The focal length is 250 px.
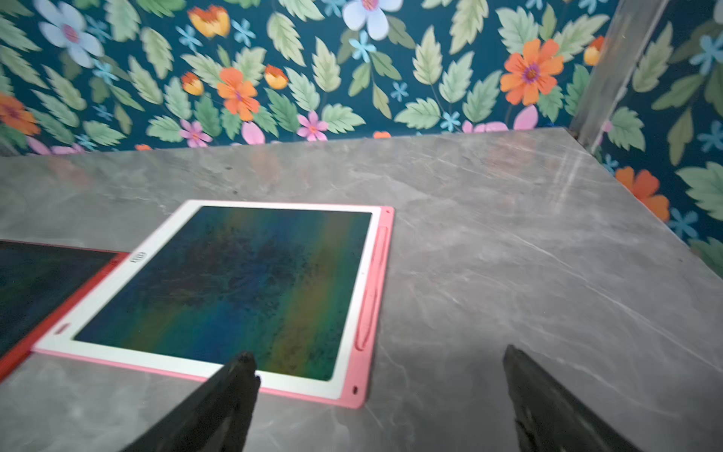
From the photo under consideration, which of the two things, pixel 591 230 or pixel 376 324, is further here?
pixel 591 230

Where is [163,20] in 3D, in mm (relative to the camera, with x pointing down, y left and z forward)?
(-293, 312, 390)

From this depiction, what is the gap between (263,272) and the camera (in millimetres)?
253

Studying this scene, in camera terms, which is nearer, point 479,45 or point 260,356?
point 260,356

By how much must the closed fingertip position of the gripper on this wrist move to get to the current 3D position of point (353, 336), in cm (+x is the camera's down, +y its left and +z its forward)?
(3.2, 1.0, 10.4)

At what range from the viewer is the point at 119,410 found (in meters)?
0.18

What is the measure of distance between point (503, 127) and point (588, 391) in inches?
14.73

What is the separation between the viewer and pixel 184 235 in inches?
12.10

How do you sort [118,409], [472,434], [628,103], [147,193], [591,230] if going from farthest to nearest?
1. [147,193]
2. [628,103]
3. [591,230]
4. [118,409]
5. [472,434]

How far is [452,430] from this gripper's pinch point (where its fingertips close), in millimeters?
104

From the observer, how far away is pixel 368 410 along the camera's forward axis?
0.17 m

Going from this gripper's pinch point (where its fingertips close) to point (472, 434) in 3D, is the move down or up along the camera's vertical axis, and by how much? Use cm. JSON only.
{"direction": "down", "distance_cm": 6.8}

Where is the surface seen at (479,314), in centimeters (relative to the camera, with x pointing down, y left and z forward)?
(6.8, -9.2, 20.5)

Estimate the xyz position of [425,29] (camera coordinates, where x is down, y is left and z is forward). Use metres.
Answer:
(-0.256, -0.085, 0.357)

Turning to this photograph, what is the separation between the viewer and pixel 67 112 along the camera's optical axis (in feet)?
1.60

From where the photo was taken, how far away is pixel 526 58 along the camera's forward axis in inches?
14.38

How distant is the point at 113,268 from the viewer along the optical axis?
27.8 cm

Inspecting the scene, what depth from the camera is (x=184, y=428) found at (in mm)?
69

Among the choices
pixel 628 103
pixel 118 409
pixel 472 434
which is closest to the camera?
pixel 472 434

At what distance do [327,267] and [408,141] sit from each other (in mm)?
274

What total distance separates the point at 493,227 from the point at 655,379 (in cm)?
15.1

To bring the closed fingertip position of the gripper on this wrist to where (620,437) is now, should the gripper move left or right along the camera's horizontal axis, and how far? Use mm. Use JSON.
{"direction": "right", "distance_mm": 56}

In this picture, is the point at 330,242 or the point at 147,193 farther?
the point at 147,193

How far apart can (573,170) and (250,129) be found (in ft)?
1.70

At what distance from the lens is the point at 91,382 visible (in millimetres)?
195

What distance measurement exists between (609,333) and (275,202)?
1.153 ft

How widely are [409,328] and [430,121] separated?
1.108 feet
